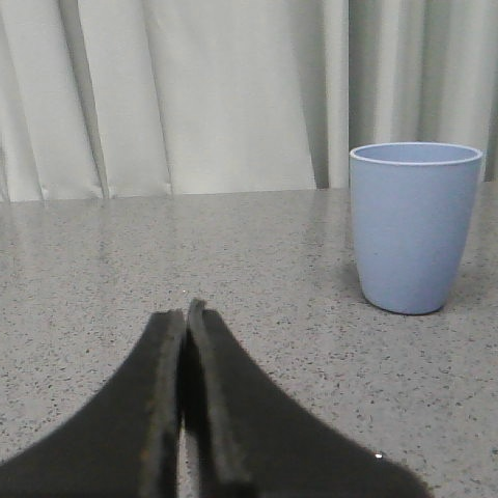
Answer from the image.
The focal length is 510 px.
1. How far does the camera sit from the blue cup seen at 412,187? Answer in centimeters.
30.5 cm.
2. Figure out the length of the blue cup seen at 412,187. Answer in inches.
4.8 in.
